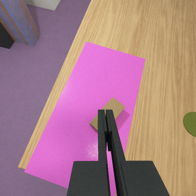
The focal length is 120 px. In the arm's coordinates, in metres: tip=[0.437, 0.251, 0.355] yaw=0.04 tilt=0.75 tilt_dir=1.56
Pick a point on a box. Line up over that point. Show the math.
Box: pixel (109, 105)
Where the gripper would land, going straight down: (94, 137)
Error right in the image ≈ 0.047 m
Error up in the image ≈ 0.096 m
Image right, in the arm's axes = (cos(yaw), sin(yaw)) = (cos(0.04), sin(0.04)) = (0.999, 0.040)
Image up, in the arm's axes = (-sin(yaw), cos(yaw)) = (-0.040, 0.999)
Move = error right × image right + error up × image up = 0.047 × (0.999, 0.040) + 0.096 × (-0.040, 0.999) = (0.043, 0.098) m
Target = tip + move = (0.437, 0.251) + (0.043, 0.098) = (0.480, 0.349) m
Length of the move = √(0.043² + 0.098²) = 0.107 m
Already lined up (within 0.02 m)? 0.107 ≥ 0.02, so no
